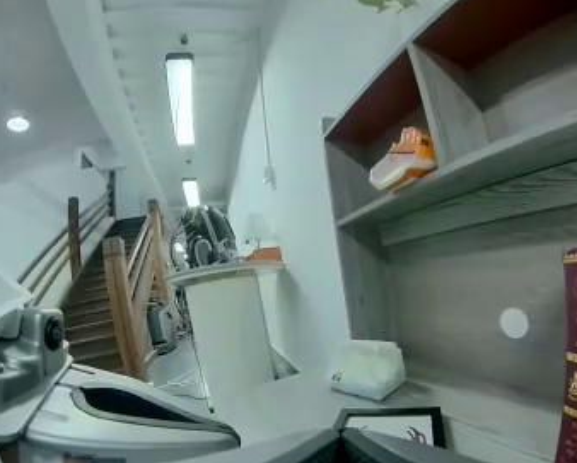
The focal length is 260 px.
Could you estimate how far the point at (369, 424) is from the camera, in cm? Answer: The point at (369, 424) appears at a camera distance of 26.8 centimetres.
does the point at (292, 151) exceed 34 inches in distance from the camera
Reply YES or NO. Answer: YES.
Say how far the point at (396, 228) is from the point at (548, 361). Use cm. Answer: The distance of the point at (396, 228) from the point at (548, 361) is about 39.4 centimetres.
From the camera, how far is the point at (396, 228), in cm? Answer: The point at (396, 228) is at a depth of 54.5 centimetres.
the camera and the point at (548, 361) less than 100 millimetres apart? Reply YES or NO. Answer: NO.
